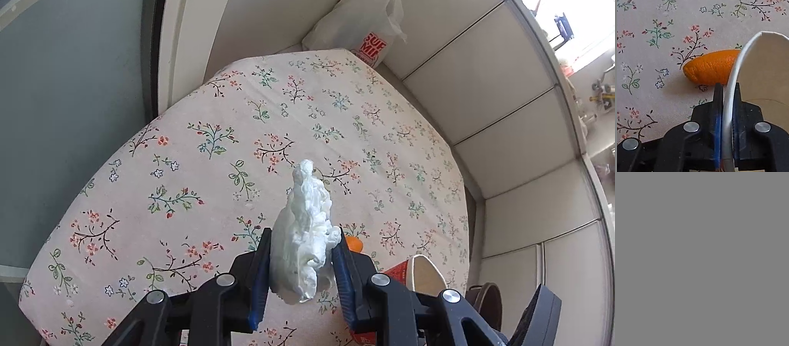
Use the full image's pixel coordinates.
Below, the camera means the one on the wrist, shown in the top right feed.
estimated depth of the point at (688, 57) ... 8.6in
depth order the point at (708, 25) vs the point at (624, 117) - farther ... the point at (708, 25)
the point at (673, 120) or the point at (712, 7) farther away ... the point at (712, 7)
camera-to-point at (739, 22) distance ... 9.0in
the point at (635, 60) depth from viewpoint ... 8.7in
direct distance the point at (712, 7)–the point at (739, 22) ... 1.6in
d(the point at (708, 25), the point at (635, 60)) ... 3.8in
